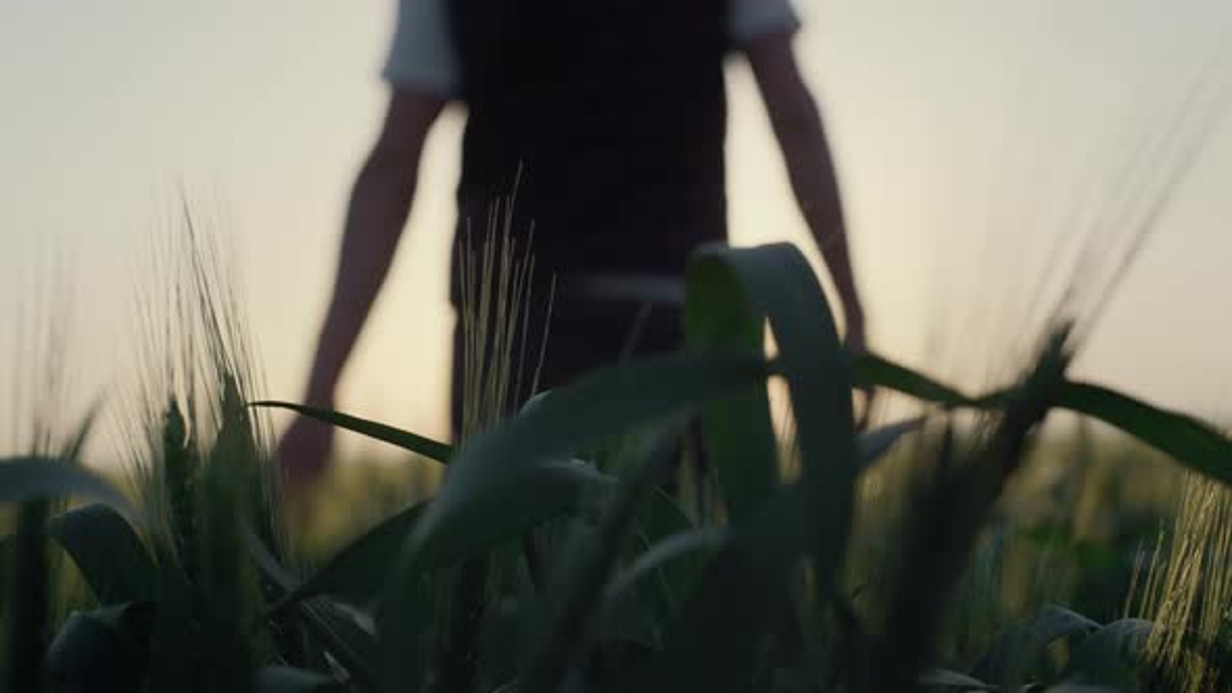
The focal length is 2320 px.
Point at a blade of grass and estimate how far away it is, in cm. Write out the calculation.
Location: (370, 431)
Endpoints: (249, 403), (452, 453)
Apparent span = sqrt((452 - 249)^2 + (453 - 403)^2) = 209 px
Physical span ≈ 9.9 cm
Distance = focal length * physical span / apparent span = 2320 * 9.9 / 209 = 109.9 cm
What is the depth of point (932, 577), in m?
0.88
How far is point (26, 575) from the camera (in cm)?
101.4
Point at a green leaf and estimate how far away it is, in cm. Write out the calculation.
Location: (554, 431)
Endpoints: (412, 547), (742, 355)
Apparent span = sqrt((742 - 412)^2 + (547 - 355)^2) = 382 px
Physical span ≈ 15.1 cm
Distance = focal length * physical span / apparent span = 2320 * 15.1 / 382 = 91.7 cm
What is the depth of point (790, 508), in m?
0.92
